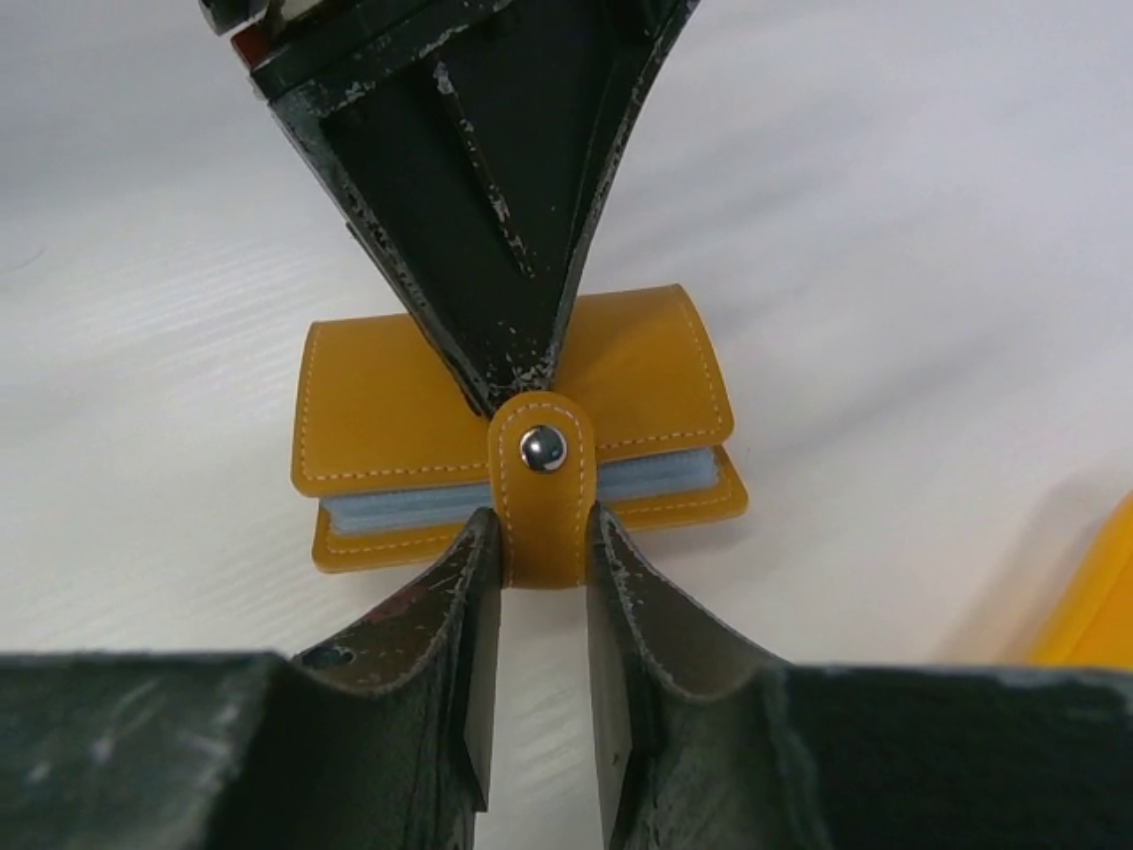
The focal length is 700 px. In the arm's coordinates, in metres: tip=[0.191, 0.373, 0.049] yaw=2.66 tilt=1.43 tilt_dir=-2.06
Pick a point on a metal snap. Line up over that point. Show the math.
Metal snap: at (542, 450)
Going straight down, the gripper lands at: (549, 524)
Offset right in the image ≈ -0.002 m
Offset up in the image ≈ 0.009 m
Image right, in the arm's axes = (cos(yaw), sin(yaw)) = (cos(2.66), sin(2.66)) = (-0.886, 0.463)
Image up, in the arm's axes = (-sin(yaw), cos(yaw)) = (-0.463, -0.886)
Move = offset right × image right + offset up × image up = -0.002 × (-0.886, 0.463) + 0.009 × (-0.463, -0.886) = (-0.002, -0.009) m
Target = tip + move = (0.191, 0.373) + (-0.002, -0.009) = (0.189, 0.364) m
Distance to move = √((-0.002)² + (-0.009)²) = 0.009 m
Lined up before moving (within 0.02 m)? 0.009 < 0.02, so yes
